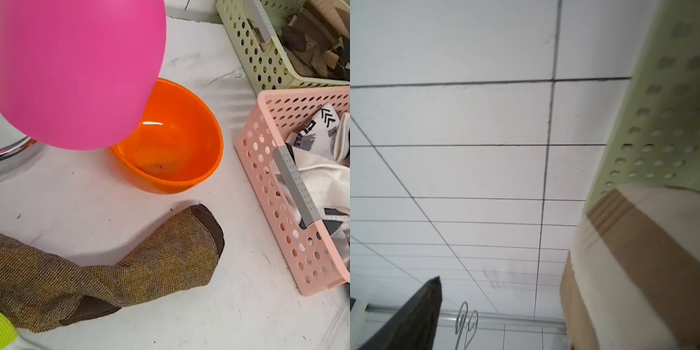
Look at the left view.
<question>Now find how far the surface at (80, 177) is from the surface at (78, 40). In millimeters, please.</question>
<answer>198</answer>
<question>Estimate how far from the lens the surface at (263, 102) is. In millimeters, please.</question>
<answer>388</answer>
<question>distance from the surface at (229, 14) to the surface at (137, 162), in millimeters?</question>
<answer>279</answer>
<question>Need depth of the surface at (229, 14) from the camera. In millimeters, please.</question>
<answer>540</answer>
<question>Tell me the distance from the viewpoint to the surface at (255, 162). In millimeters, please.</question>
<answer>414</answer>
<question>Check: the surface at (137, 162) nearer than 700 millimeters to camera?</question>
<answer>yes</answer>
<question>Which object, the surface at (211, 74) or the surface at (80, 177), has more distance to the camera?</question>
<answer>surface at (211, 74)</answer>
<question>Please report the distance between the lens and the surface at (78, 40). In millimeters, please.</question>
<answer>186</answer>
